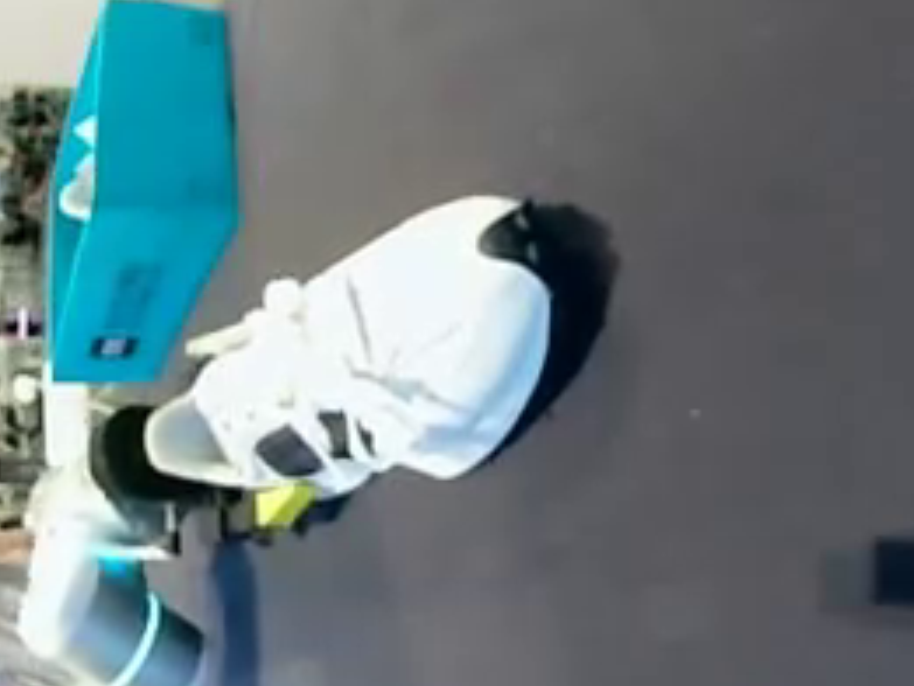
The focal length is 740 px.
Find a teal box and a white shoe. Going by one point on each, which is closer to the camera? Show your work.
Teal box: at (127, 271), depth ≈ 63.0 cm
White shoe: at (400, 358), depth ≈ 30.1 cm
Depths: 30.1 < 63.0
Answer: white shoe
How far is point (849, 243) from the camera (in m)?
0.21
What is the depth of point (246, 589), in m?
0.64
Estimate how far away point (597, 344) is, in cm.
30.0
